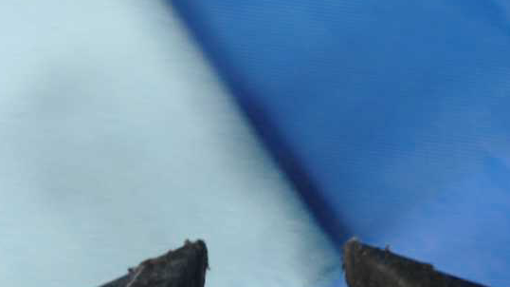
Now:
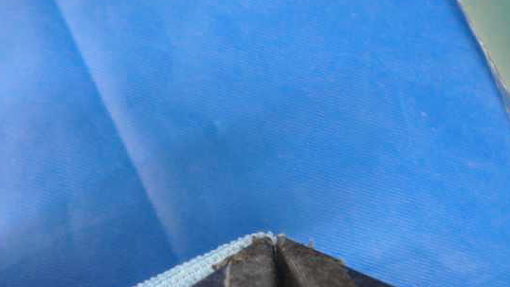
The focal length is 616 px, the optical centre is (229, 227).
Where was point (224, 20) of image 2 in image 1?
out of view
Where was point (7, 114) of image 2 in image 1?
out of view
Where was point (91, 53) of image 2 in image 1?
out of view
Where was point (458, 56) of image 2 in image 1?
out of view
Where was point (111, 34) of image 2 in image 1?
out of view
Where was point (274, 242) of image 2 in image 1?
on the gripper
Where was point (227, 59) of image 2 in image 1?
out of view
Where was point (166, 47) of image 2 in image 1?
out of view
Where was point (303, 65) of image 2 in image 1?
out of view
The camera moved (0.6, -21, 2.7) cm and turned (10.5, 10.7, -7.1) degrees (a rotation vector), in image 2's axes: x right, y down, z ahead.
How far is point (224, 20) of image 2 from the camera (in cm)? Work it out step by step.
Match in image 1: out of view, so can't triangulate
Depth ~ 26.3 cm
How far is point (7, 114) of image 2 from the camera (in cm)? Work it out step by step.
Match in image 1: out of view, so can't triangulate
Depth ~ 24.2 cm
